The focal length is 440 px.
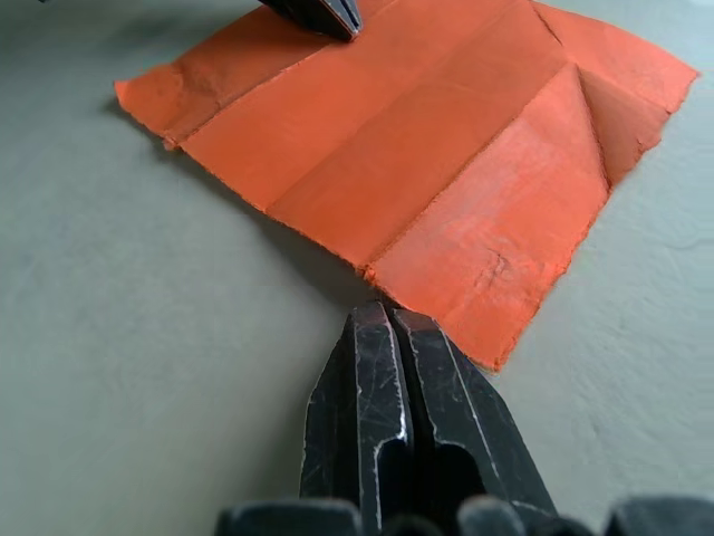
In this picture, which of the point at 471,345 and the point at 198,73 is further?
the point at 198,73

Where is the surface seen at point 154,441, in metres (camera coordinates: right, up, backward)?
(-0.043, -0.038, -0.093)

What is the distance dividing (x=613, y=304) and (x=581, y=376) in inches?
0.93

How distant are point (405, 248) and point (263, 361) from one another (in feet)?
0.15

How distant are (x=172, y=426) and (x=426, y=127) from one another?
4.34 inches

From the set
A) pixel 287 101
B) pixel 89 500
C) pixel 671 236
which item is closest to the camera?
pixel 89 500

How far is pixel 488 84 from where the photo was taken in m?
0.15

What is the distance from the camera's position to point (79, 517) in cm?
8.5

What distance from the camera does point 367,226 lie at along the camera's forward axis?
11.8cm

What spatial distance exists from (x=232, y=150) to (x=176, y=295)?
0.05m

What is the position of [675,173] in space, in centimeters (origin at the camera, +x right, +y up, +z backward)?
(10.0, 2.8, -13.4)

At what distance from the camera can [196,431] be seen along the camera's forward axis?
94 mm

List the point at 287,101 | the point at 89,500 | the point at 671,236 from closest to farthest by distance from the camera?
the point at 89,500
the point at 671,236
the point at 287,101

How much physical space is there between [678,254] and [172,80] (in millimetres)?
168

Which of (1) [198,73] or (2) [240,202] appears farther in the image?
(1) [198,73]

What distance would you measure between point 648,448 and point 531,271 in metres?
0.05

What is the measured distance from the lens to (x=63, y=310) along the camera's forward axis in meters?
0.11

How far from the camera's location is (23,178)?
12.9 cm

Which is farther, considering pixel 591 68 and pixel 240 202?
pixel 591 68

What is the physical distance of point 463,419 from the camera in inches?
2.41

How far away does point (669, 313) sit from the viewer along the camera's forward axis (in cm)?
11.0

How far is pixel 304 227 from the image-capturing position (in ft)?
0.39

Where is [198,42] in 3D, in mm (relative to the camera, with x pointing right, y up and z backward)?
(-59, 83, -162)
